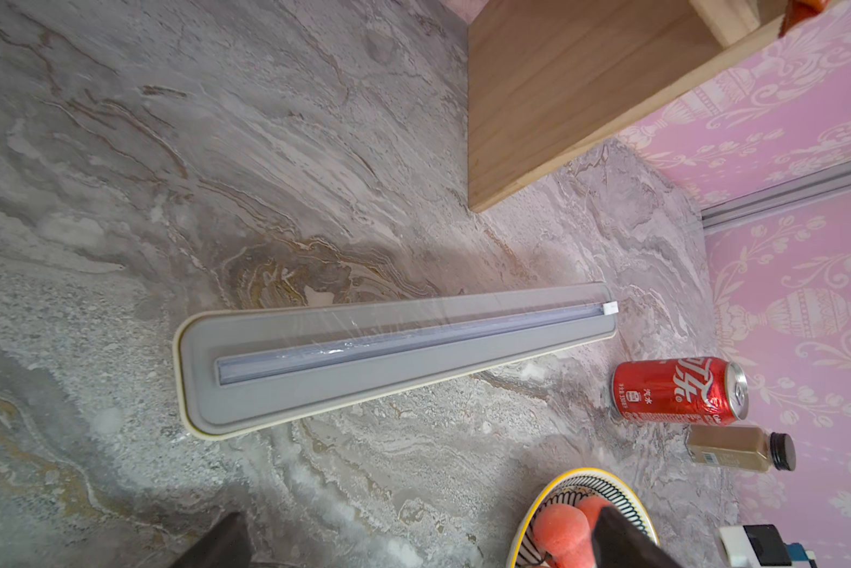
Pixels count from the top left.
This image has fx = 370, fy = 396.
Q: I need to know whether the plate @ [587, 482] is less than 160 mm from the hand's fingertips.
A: no
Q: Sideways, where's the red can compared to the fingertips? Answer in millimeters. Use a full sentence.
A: Centering the tool tip on the red can calls for a sideways translation of 273 mm right.
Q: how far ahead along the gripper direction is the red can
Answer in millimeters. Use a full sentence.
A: Only counting the approach direction, the red can is forward of the fingertip plane by 233 mm.
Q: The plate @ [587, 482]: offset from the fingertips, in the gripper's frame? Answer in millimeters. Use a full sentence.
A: The fingertips will meet the plate @ [587, 482] after a gripper-frame move of 155 mm right, 196 mm down and 180 mm forward.
